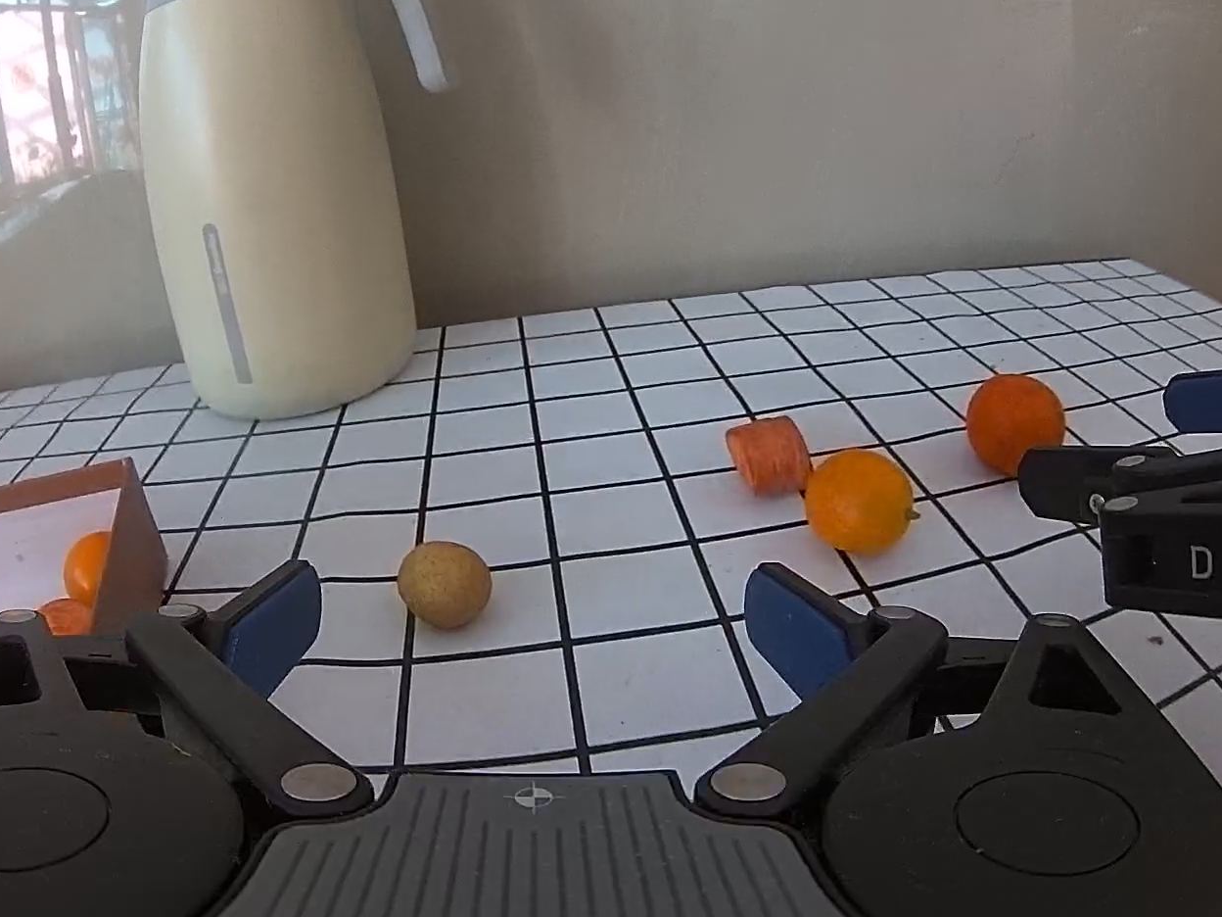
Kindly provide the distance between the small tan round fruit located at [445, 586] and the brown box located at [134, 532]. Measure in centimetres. 11.2 cm.
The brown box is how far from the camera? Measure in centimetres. 22.2 cm.
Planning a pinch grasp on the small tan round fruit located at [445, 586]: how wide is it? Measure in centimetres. 2.9 cm.
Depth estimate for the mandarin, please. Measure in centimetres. 23.3 cm.
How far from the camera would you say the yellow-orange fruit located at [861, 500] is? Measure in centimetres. 21.5 cm.
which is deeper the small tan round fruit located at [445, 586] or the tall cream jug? The tall cream jug.
